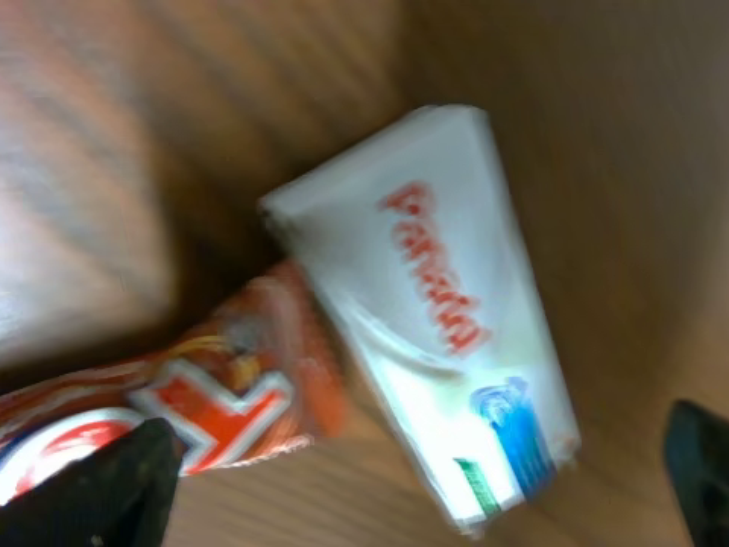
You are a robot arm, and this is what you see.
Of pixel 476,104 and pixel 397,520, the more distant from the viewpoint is pixel 397,520.
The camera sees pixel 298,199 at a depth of 4.4 in.
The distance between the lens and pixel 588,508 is 9.3 in.
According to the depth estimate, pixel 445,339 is 4.9 in from the camera.
